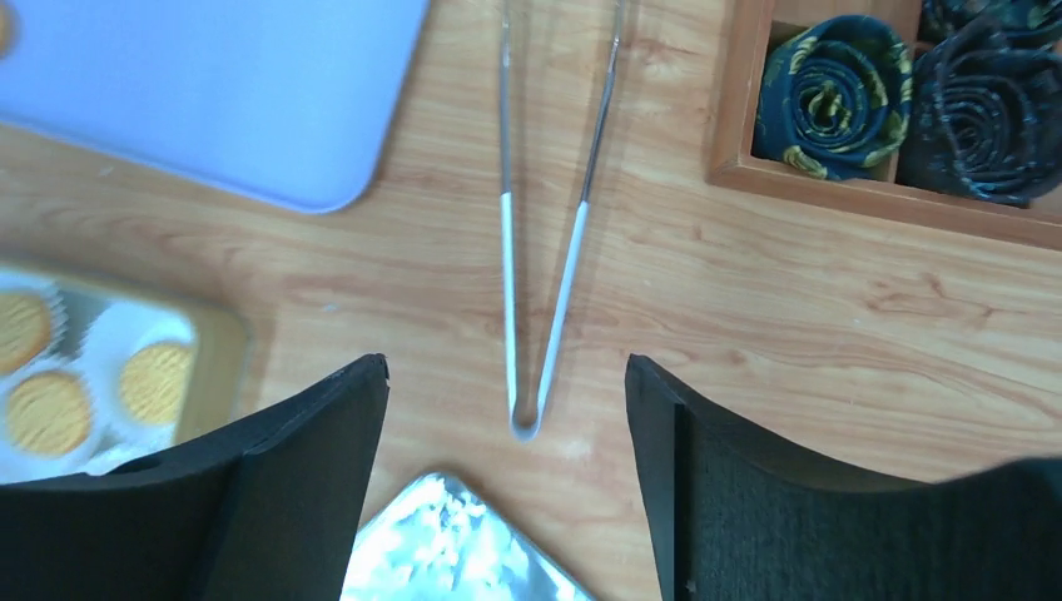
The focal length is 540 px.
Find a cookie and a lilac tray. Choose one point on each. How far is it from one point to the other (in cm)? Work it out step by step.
Cookie: pixel (157, 372), depth: about 31.5 cm
Lilac tray: pixel (233, 93), depth: about 33.6 cm
Offset across the image: about 17.6 cm
Depth offset = 33.6 - 31.5 = 2.1 cm
Straight-line distance = sqrt(offset across the image^2 + depth offset^2) = sqrt(17.6^2 + 2.1^2) = 17.7 cm
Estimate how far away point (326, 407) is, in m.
0.10
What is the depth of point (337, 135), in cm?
33.7
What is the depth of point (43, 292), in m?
0.32
